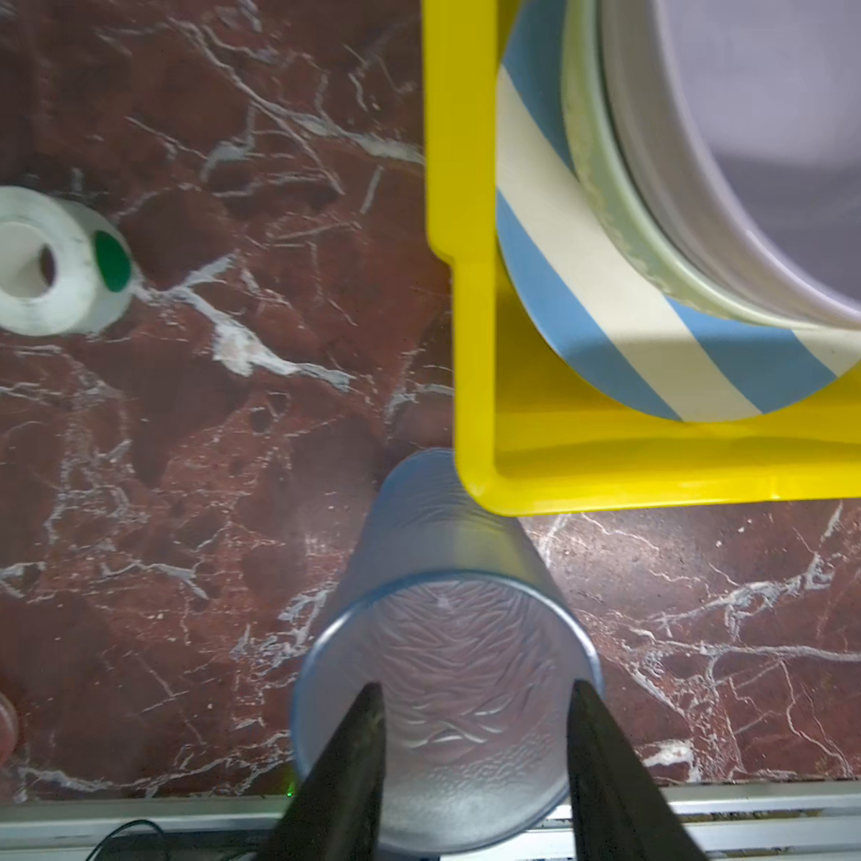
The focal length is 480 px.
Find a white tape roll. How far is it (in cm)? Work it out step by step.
Position in the image: (39, 258)
Endpoints: (20, 334), (58, 200)
Span in the image = √((58 - 20)² + (334 - 200)²) = 139 px
True span ≈ 5.4 cm
Distance = focal length × true span / span in the image = 480 × 5.4 / 139 = 18.6 cm
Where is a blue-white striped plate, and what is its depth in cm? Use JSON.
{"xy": [689, 366], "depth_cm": 21.6}
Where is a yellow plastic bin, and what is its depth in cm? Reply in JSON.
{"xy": [584, 450], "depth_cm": 18.4}
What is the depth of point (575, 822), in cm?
8.6
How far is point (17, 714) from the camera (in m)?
0.264
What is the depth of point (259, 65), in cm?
21.1
